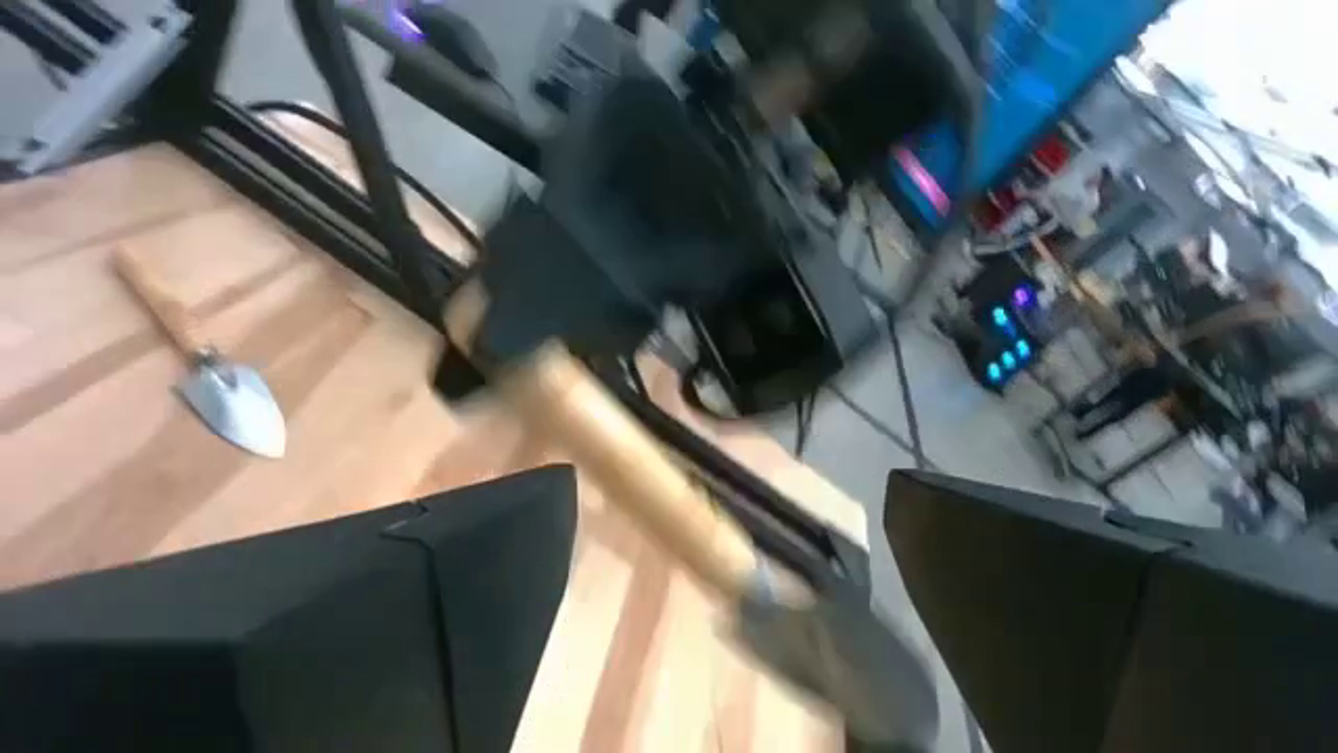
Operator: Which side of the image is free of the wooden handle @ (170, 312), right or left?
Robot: Right
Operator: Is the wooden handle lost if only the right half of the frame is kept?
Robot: Yes
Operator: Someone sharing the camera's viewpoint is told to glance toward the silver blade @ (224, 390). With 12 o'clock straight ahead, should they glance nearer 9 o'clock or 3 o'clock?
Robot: 9 o'clock
